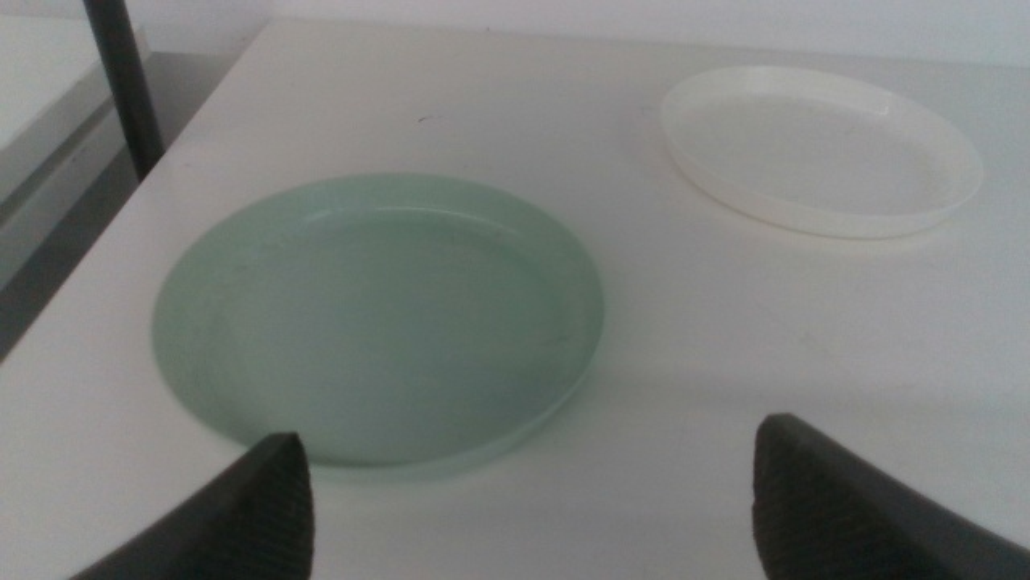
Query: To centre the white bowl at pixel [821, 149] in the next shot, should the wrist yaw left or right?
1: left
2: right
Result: 2
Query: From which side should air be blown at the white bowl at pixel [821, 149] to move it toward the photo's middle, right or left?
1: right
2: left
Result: 1
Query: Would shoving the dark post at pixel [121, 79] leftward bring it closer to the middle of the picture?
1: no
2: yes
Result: 1
